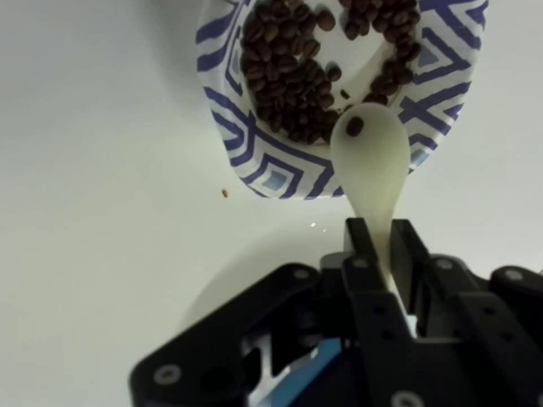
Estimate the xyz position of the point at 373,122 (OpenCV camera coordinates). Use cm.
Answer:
(4.6, -3.6, 18.3)

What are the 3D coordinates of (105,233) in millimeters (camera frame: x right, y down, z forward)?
(-88, 16, 228)

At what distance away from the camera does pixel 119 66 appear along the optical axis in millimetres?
189

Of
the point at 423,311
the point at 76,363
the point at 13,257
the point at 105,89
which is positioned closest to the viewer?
the point at 423,311

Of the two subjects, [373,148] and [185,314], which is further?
[185,314]

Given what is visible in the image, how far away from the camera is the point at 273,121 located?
22.4 cm

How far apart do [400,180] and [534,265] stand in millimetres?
370

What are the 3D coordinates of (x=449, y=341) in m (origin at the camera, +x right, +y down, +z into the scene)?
(0.041, 0.032, 0.094)

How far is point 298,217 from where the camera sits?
0.275m

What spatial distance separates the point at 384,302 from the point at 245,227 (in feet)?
0.558

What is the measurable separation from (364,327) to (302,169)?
14.4 centimetres

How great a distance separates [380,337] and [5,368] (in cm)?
24.7

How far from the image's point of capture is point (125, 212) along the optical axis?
226mm

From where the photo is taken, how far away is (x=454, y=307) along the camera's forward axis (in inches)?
3.82

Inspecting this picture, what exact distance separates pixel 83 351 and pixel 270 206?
14.5 cm

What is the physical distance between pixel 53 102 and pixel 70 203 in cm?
5.1

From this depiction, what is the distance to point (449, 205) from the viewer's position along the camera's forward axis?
33.2 centimetres

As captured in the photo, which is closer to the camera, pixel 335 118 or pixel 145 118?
pixel 145 118

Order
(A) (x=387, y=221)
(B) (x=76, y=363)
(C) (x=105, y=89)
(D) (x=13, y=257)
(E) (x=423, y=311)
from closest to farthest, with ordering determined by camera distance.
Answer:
(E) (x=423, y=311)
(A) (x=387, y=221)
(C) (x=105, y=89)
(D) (x=13, y=257)
(B) (x=76, y=363)

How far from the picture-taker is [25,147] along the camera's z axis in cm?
19.2

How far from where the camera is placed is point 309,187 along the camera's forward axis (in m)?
0.222

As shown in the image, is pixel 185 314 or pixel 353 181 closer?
pixel 353 181

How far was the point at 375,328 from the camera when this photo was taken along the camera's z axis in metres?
0.089
